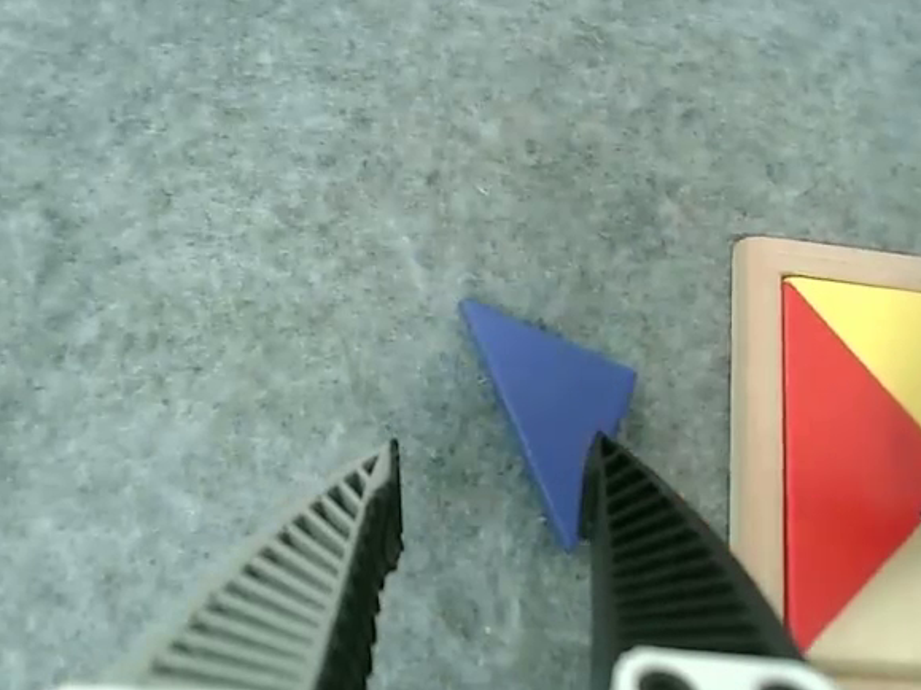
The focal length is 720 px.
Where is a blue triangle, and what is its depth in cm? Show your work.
Position in the image: (552, 399)
Edges: (516, 425), (634, 374)
Size in pixels = sqrt((634 - 516)^2 + (425 - 374)^2) = 129 px
Real size: about 3.3 cm
Depth = focal length * real size / size in pixels = 720 * 3.3 / 129 = 18.4 cm
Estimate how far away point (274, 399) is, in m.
0.176
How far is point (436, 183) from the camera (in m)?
0.195
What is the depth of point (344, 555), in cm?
9.9
